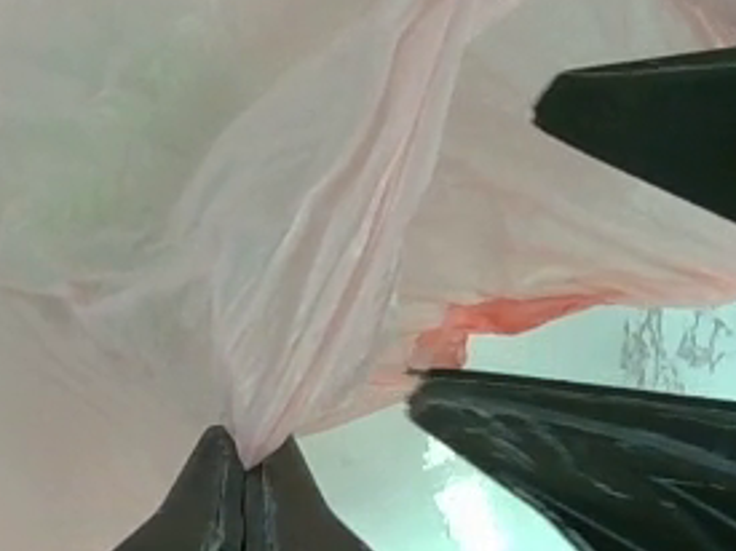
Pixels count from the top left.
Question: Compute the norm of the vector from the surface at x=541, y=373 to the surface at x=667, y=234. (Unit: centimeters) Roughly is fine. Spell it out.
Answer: eight centimetres

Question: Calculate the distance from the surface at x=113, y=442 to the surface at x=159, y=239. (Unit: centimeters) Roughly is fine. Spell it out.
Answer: five centimetres

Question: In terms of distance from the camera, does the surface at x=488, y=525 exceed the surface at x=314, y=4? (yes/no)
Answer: yes

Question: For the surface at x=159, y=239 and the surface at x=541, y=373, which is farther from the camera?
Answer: the surface at x=541, y=373

